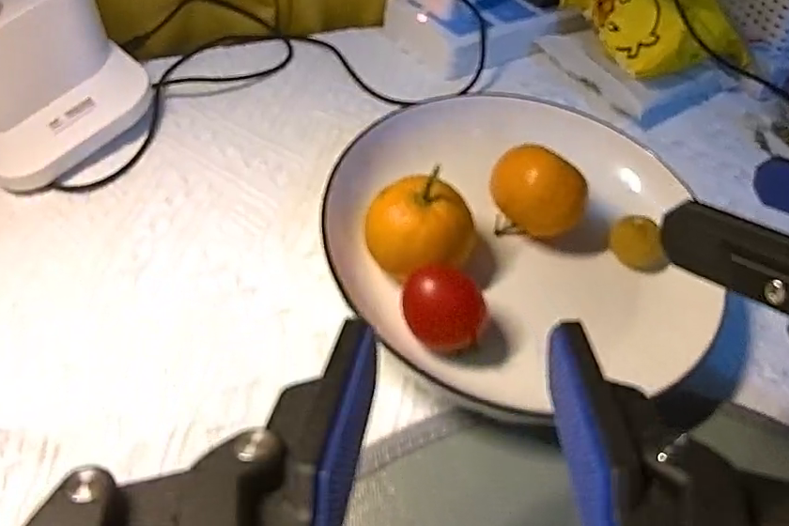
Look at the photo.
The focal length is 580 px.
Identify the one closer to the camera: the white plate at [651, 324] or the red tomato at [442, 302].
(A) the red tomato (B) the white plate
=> A
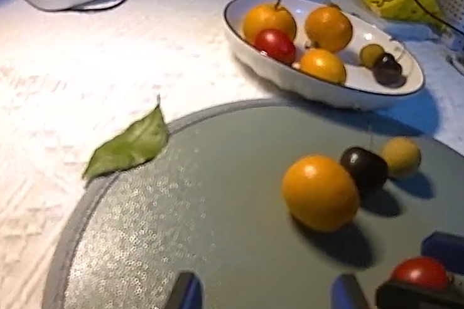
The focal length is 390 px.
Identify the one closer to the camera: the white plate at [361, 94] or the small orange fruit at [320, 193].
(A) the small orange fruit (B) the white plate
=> A
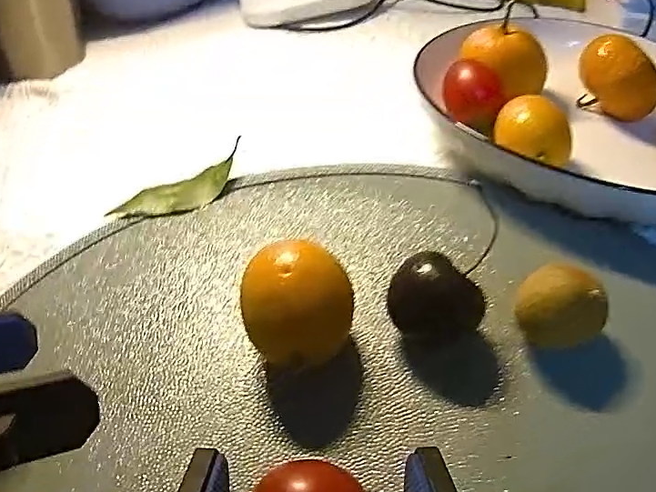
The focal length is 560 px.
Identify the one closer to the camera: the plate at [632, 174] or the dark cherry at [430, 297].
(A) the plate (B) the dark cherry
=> B
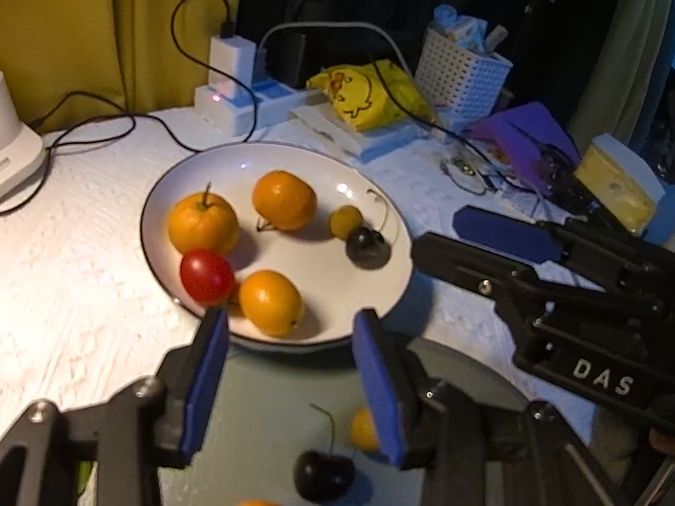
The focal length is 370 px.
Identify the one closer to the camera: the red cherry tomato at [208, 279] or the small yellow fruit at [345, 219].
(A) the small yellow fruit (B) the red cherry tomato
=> B
